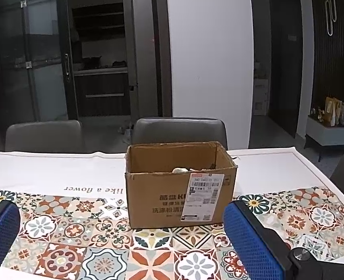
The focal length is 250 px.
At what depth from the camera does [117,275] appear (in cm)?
41.4

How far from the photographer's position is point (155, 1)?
1.474 m

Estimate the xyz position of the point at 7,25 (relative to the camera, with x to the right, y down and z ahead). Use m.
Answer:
(-1.270, -0.924, 1.494)

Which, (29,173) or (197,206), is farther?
(29,173)

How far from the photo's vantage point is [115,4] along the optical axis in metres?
3.190

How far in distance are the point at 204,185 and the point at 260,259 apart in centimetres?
42.9

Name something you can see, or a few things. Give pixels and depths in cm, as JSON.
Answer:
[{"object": "cardboard box", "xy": [179, 192], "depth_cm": 51.1}]

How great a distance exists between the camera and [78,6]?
317.3 cm

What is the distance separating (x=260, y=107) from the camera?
3.811 m

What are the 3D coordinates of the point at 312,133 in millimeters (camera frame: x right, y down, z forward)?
(1620, -60, 2518)

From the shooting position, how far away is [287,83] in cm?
314.8

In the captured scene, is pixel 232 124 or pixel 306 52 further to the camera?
pixel 306 52

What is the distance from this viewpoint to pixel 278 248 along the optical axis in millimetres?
84

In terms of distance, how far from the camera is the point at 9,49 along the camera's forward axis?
1.571m

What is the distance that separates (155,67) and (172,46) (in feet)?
0.757

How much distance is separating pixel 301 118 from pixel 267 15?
1.723 m

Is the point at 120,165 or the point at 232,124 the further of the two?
the point at 232,124

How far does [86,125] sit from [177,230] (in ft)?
10.152
